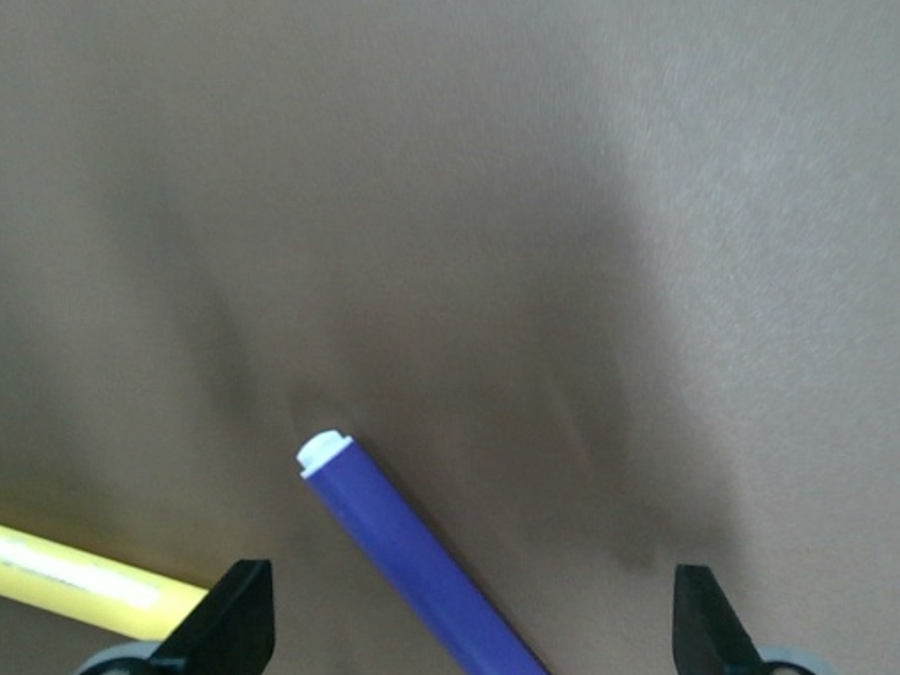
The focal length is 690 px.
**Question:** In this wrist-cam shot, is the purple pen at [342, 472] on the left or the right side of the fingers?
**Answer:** Left.

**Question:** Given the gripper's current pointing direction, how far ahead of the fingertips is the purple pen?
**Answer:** 0.8 cm.

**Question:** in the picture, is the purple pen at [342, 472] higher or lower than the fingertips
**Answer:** Higher.

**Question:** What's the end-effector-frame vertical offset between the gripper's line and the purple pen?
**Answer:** Up: 2.4 cm.

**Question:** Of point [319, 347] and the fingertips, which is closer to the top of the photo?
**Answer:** Point [319, 347].

